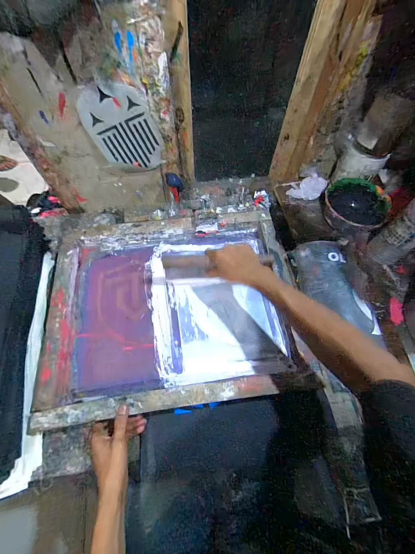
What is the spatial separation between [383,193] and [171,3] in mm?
672

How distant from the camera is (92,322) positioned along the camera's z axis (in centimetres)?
58.5

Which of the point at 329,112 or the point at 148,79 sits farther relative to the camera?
the point at 329,112

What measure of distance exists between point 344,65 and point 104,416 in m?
0.921

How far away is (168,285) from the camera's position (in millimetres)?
637

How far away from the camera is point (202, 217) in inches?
26.23

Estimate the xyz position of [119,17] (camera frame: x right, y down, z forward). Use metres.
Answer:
(-0.161, -0.476, 0.450)

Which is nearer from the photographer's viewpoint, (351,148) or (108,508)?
(108,508)

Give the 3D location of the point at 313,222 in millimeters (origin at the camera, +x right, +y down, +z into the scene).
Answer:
(317, -164, 732)

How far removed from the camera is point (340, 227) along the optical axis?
0.687 meters

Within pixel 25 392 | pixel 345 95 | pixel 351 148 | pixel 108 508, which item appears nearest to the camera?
pixel 108 508

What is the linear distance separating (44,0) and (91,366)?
23.85 inches

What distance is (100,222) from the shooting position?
74.0 cm

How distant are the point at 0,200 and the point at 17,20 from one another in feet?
2.745

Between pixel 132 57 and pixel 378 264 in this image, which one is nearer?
pixel 132 57

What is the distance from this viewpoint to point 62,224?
0.736 m

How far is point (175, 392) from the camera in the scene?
0.485 meters

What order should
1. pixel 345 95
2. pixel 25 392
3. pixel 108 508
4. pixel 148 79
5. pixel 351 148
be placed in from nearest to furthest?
pixel 108 508 < pixel 25 392 < pixel 148 79 < pixel 345 95 < pixel 351 148

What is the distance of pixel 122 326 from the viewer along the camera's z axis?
1.922ft

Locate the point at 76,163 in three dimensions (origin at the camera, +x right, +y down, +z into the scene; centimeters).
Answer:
(-36.5, -31.6, 68.5)

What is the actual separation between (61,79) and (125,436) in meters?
0.724

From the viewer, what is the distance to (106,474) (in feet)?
1.342

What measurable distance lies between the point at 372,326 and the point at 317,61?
2.167 ft
